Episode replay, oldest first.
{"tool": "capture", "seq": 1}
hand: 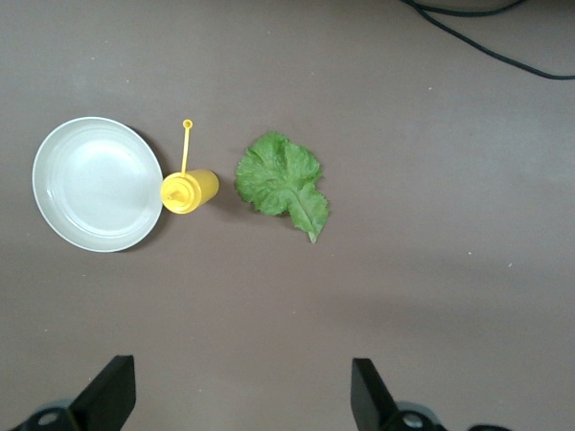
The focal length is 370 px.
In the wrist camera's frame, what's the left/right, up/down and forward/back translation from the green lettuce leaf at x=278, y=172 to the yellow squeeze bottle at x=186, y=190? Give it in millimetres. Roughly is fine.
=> 104 mm left, 42 mm down, 131 mm back
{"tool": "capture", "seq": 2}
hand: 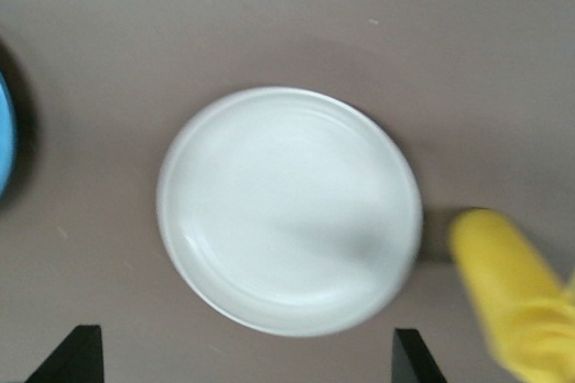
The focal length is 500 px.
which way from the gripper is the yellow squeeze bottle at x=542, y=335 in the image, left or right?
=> right
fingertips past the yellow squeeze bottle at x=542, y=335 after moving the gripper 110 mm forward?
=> yep
